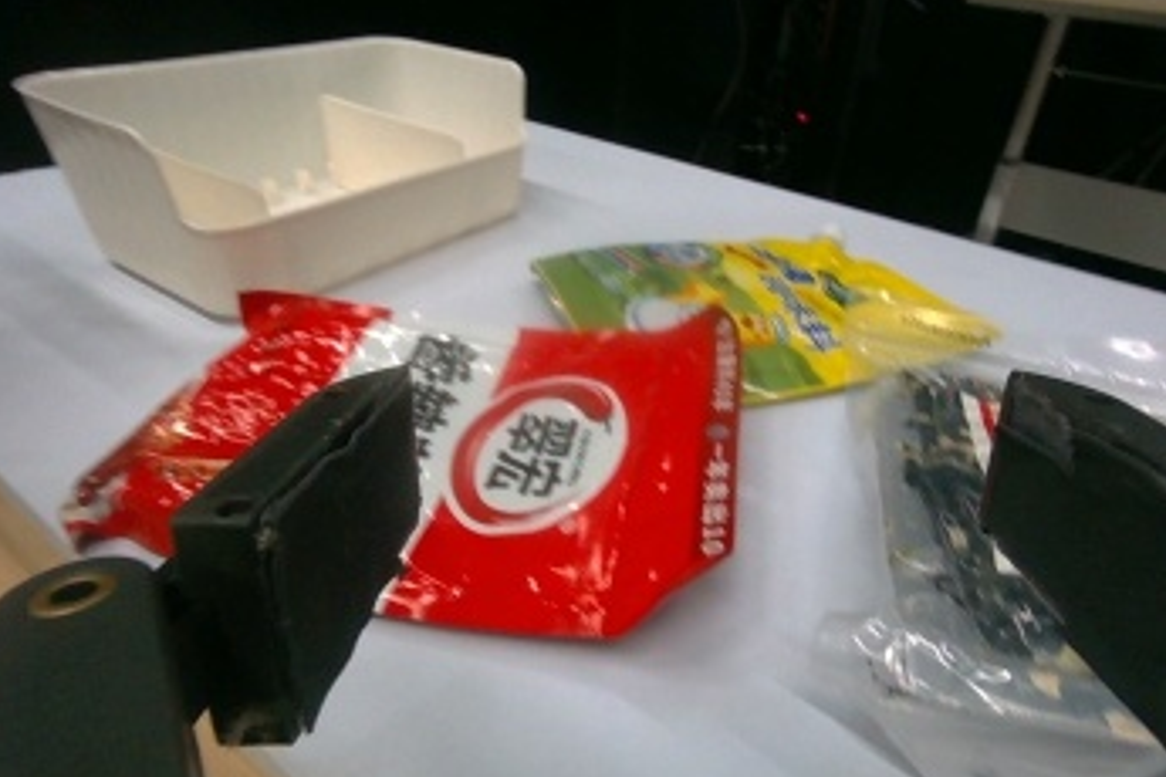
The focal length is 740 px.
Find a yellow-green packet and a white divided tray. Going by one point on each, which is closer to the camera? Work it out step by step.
Yellow-green packet: pixel (775, 312), depth ≈ 35.7 cm
White divided tray: pixel (292, 140), depth ≈ 47.0 cm
Compare the depths: 35.7 < 47.0
Answer: yellow-green packet
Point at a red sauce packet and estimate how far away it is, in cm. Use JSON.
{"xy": [488, 464], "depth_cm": 26.5}
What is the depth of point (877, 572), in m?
0.243
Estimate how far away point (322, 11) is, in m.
1.118
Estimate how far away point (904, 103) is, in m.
1.810
